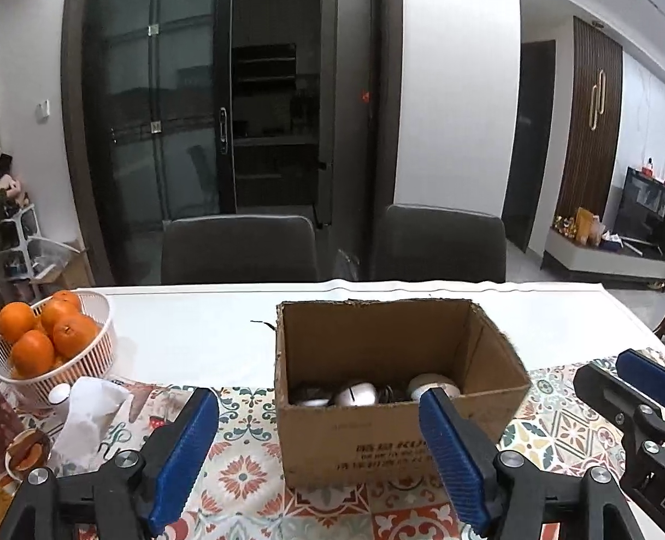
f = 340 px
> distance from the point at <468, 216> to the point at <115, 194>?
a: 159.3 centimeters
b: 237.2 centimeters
a
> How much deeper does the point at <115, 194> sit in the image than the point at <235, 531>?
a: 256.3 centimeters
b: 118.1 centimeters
b
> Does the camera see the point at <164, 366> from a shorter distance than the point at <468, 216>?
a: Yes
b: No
a
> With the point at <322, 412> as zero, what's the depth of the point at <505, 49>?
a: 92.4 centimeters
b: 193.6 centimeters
a
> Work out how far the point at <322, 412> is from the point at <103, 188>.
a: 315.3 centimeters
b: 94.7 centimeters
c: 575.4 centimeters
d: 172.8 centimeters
d
